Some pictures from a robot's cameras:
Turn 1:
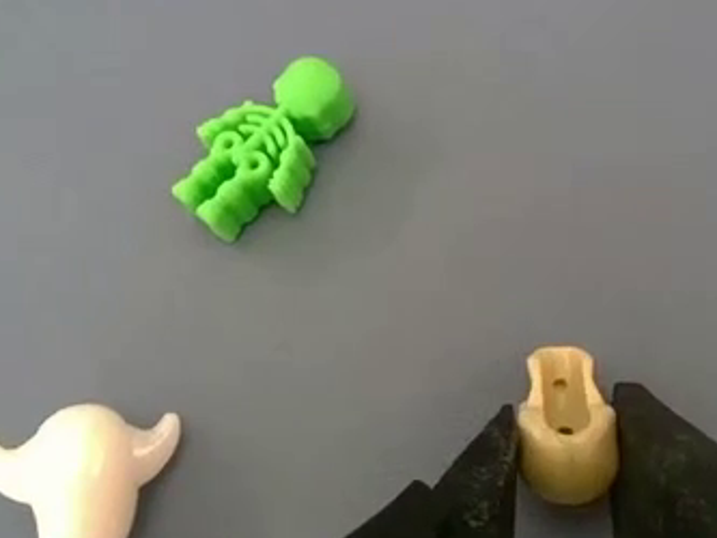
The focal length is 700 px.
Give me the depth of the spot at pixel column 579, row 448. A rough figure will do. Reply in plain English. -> Along the camera's viewing axis, the spot at pixel column 579, row 448 is 9 cm out.
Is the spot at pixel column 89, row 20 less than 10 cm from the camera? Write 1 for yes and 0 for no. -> 0
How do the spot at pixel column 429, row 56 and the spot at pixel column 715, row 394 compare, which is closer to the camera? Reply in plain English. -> In the comparison between the spot at pixel column 429, row 56 and the spot at pixel column 715, row 394, the closer to the camera is the spot at pixel column 715, row 394.
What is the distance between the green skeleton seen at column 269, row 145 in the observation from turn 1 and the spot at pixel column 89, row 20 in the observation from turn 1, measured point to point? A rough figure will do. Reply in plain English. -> The distance separating the green skeleton seen at column 269, row 145 in the observation from turn 1 and the spot at pixel column 89, row 20 in the observation from turn 1 is roughly 6 cm.
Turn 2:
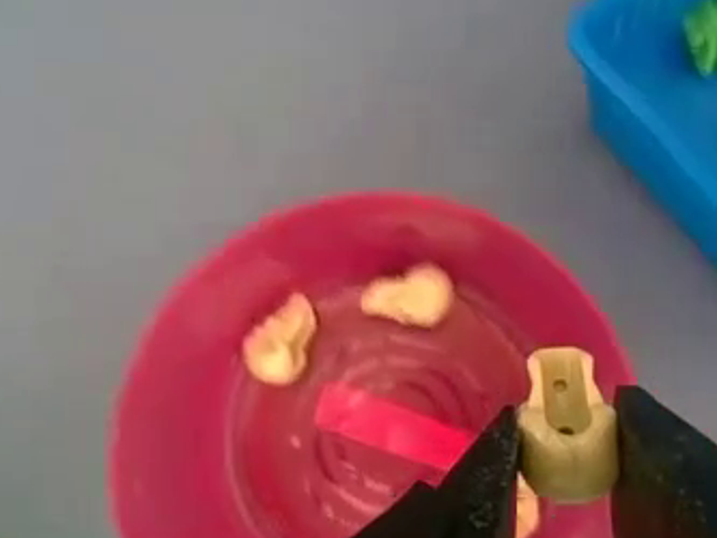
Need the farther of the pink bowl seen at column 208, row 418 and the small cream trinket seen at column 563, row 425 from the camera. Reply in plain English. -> Between the pink bowl seen at column 208, row 418 and the small cream trinket seen at column 563, row 425, the more distant from the lens is the pink bowl.
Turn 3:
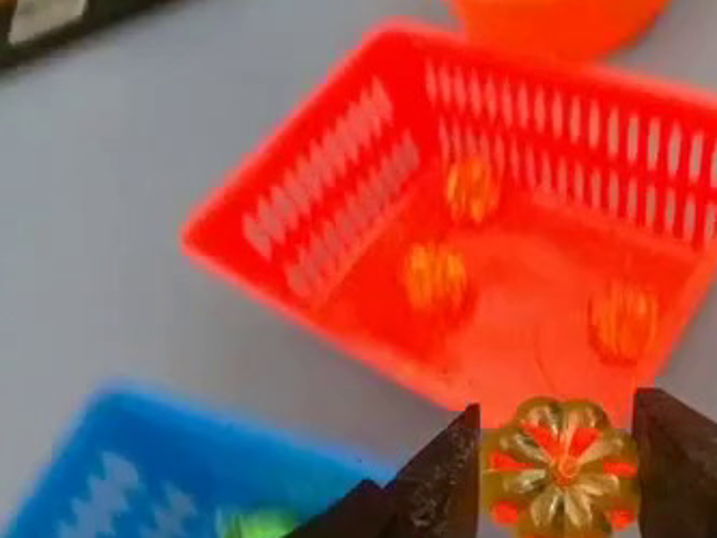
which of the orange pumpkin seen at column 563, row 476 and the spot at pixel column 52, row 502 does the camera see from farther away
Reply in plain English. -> In terms of distance to the camera, between the orange pumpkin seen at column 563, row 476 and the spot at pixel column 52, row 502 the larger belongs to the spot at pixel column 52, row 502.
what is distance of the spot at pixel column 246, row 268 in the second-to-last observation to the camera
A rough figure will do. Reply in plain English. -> The spot at pixel column 246, row 268 in the second-to-last observation appears at a camera distance of 17 cm.
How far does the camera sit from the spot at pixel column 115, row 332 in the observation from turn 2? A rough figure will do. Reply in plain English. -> The spot at pixel column 115, row 332 in the observation from turn 2 sits 21 cm from the camera.
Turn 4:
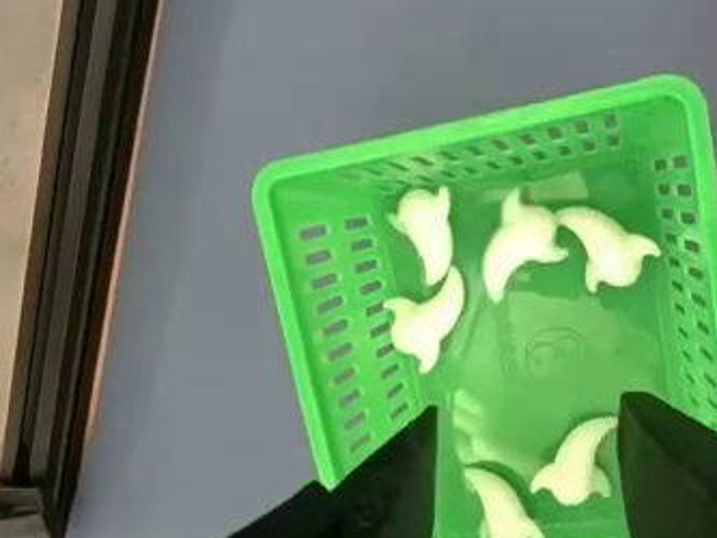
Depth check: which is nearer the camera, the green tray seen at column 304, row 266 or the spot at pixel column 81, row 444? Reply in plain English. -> Comparing the green tray seen at column 304, row 266 with the spot at pixel column 81, row 444, the nearer to the camera is the green tray seen at column 304, row 266.
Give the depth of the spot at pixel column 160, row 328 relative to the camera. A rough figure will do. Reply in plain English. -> The camera depth at the spot at pixel column 160, row 328 is 28 cm.
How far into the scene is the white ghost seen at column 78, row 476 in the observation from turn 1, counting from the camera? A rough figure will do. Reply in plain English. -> From where the picture was taken, the white ghost seen at column 78, row 476 in the observation from turn 1 is about 11 cm away.
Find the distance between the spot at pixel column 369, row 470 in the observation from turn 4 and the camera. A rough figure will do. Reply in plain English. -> Along the camera's viewing axis, the spot at pixel column 369, row 470 in the observation from turn 4 is 8 cm out.
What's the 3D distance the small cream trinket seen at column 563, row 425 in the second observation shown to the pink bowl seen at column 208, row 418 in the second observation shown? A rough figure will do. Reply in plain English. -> Measured in 3D, the distance from the small cream trinket seen at column 563, row 425 in the second observation shown to the pink bowl seen at column 208, row 418 in the second observation shown is 12 cm.
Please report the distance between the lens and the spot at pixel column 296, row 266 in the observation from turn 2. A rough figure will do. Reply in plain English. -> From the lens, the spot at pixel column 296, row 266 in the observation from turn 2 is about 18 cm away.
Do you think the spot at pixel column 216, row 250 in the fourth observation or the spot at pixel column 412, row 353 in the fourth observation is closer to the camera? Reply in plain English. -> Between the spot at pixel column 216, row 250 in the fourth observation and the spot at pixel column 412, row 353 in the fourth observation, the one that comes first in depth is the spot at pixel column 412, row 353 in the fourth observation.
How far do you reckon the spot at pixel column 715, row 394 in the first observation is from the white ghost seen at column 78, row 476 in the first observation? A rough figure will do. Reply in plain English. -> Measured in 3D, the distance from the spot at pixel column 715, row 394 in the first observation to the white ghost seen at column 78, row 476 in the first observation is 10 cm.
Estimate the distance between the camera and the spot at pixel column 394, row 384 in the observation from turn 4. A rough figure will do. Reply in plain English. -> The distance from the camera to the spot at pixel column 394, row 384 in the observation from turn 4 is 22 cm.
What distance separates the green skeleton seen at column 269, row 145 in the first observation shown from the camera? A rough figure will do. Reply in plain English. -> In camera coordinates, the green skeleton seen at column 269, row 145 in the first observation shown has a depth of 12 cm.
